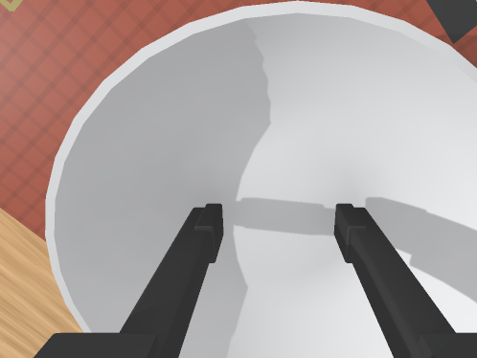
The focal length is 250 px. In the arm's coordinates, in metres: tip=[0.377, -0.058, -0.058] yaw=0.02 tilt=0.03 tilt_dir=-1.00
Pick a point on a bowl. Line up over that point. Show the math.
Bowl: pixel (279, 178)
Going straight down, the gripper lands at: (278, 209)
Gap right in the picture ≈ 0.000 m
Gap up in the picture ≈ 0.017 m
Picture right, in the arm's axes = (cos(yaw), sin(yaw)) = (cos(0.02), sin(0.02)) = (1.000, 0.020)
Picture up, in the arm's axes = (-sin(yaw), cos(yaw)) = (-0.020, 1.000)
Move = gap right × picture right + gap up × picture up = 0.000 × (1.000, 0.020) + 0.017 × (-0.020, 1.000) = (0.000, 0.017) m
Goal = tip + move = (0.377, -0.058) + (0.000, 0.017) = (0.377, -0.041) m
Distance to move = √(0.000² + 0.017²) = 0.017 m
Already lined up (within 0.02 m)? 0.017 < 0.02, so yes
